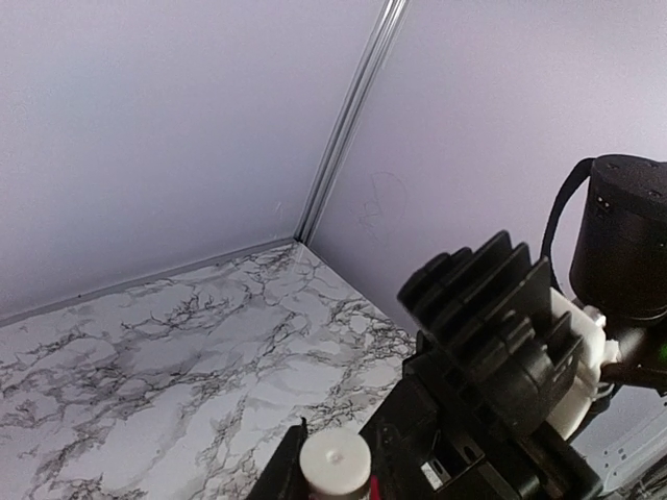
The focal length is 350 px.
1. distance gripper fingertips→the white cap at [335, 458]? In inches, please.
1 in
